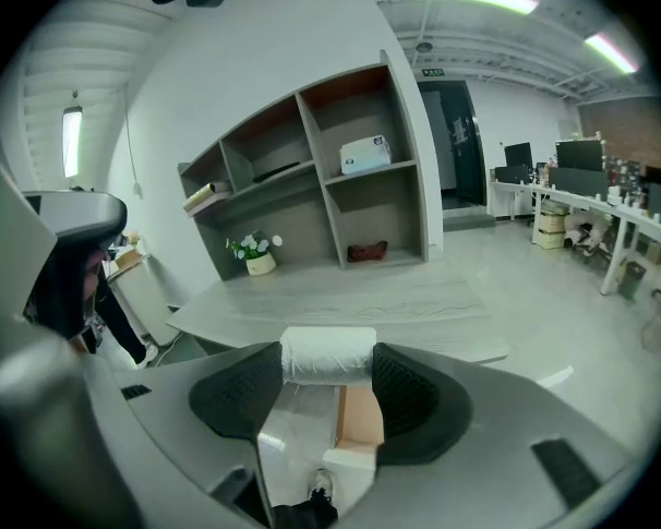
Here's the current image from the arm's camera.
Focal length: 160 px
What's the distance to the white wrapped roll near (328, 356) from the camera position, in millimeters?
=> It's about 93mm away.
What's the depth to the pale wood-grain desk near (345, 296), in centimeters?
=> That's 38cm.
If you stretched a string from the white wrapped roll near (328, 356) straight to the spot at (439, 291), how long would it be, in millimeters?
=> 300mm or so.
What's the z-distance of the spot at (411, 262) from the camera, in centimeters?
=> The camera is 43cm from the spot at (411, 262).
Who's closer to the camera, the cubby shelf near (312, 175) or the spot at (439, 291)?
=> It looks like the spot at (439, 291) is nearer.
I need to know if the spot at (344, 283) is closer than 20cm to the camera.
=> Nope.
